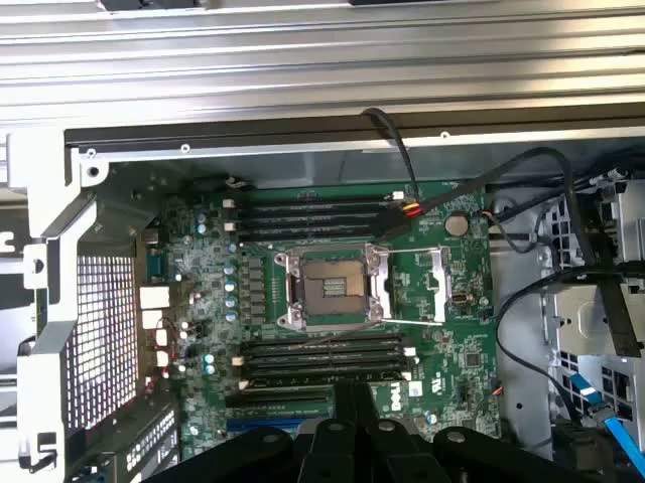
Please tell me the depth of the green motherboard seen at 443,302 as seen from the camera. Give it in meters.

It's 0.302 m away.

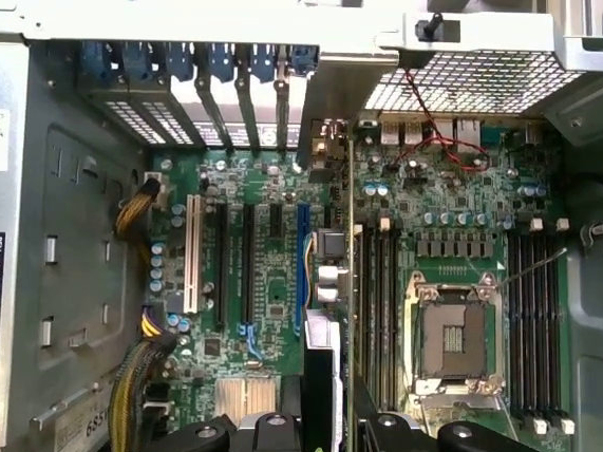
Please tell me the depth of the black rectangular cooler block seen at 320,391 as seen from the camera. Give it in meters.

It's 0.117 m away.

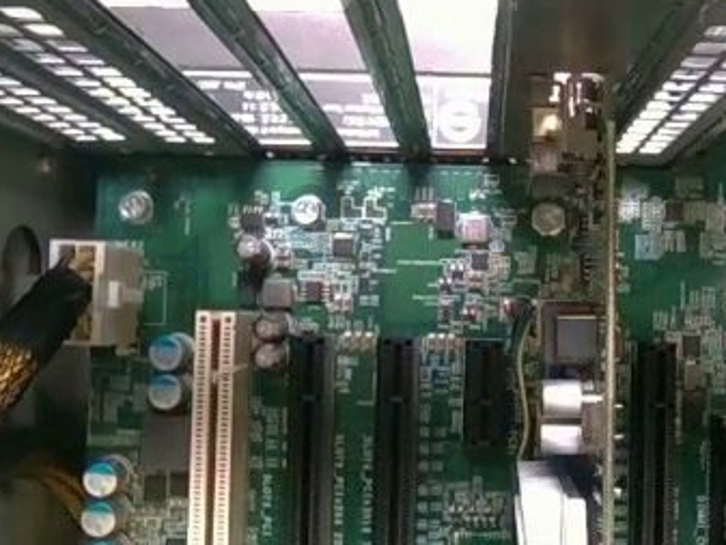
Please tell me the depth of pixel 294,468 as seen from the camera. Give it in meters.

It's 0.204 m away.

